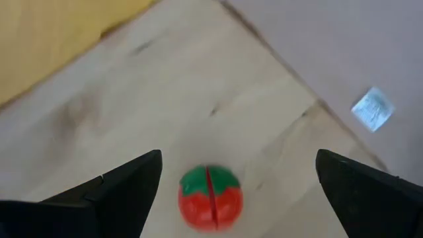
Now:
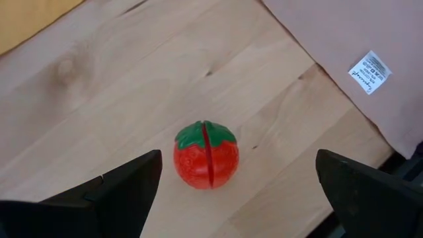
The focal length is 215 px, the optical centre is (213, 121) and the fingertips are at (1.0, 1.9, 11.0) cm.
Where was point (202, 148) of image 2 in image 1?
[206, 195]
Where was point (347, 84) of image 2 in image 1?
[351, 120]
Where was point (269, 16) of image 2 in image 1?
[270, 55]
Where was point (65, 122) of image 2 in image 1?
[73, 162]
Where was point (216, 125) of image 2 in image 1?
[219, 170]
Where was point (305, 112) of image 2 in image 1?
[309, 149]
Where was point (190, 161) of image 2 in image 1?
[194, 207]
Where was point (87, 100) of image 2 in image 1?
[94, 141]
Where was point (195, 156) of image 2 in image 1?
[199, 202]
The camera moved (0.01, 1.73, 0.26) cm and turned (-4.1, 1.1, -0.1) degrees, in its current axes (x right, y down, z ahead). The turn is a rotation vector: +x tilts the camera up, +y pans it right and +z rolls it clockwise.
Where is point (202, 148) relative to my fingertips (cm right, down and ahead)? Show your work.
Same point in image 1: (206, 195)
Lens distortion: small
Corrected for the turn = (206, 195) rotated by (4.1, -1.1, 0.1) degrees = (202, 178)
Shift in y = 178 − 148 = 30 px
Pixels from centre = 178 − 121 = 57 px
Depth = (focal length × move down − pixels from centre × move ahead) / shift = (215 × 1.73 − 57 × 0.26) / 30 = (371.95 − 14.82) / 30 = 357.13 / 30 = 11.9 cm
Right of the camera = (x − centre x) × depth / focal length = (202 − 213) × 11.9 / 215 = -0.6 cm
Down from the camera = (y − centre y) × depth / focal length = (148 − 121) × 11.9 / 215 = 1.5 cm
Offset = (right, down, depth) − fingertips = (-0.6, 1.5, 11.9) − (1.0, 1.9, 11.0) = (-1.6, -0.4, 0.9) cm
Between the fingers? maybe
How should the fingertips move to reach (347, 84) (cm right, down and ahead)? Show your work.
Same point in image 1: (351, 120)
Lens distortion: small
Corrected for the turn = (351, 120) rotated by (4.1, -1.1, 0.1) degrees = (346, 105)
Shift in y = 105 − 84 = 21 px
Pixels from centre = 105 − 121 = -16 px
Depth = (focal length × move down − pixels from centre × move ahead) / shift = (215 × 1.73 − (-16) × 0.26) / 21 = (371.95 − (-4.16)) / 21 = 376.11 / 21 = 17.9 cm
Right of the camera = (x − centre x) × depth / focal length = (347 − 213) × 17.9 / 215 = 11.2 cm
Down from the camera = (y − centre y) × depth / focal length = (84 − 121) × 17.9 / 215 = -3.1 cm
Offset = (right, down, depth) − fingertips = (11.2, -3.1, 17.9) − (1.0, 1.9, 11.0) = (10.2, -5.0, 6.9) cm
Between the fingers? no
